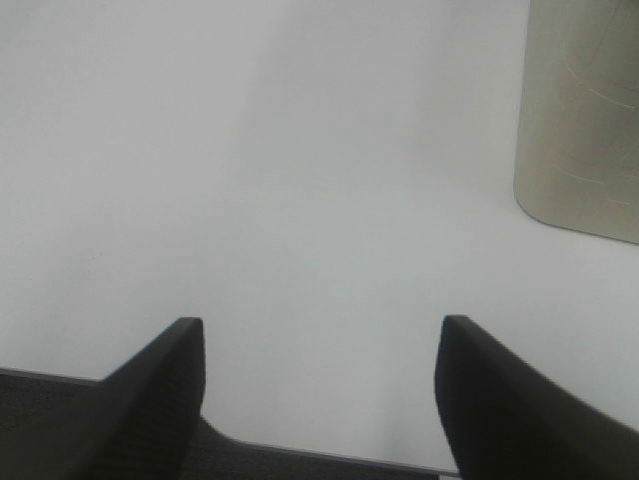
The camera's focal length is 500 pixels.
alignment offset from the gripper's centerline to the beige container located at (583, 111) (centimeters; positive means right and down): +16, -3
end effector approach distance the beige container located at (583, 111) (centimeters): 19
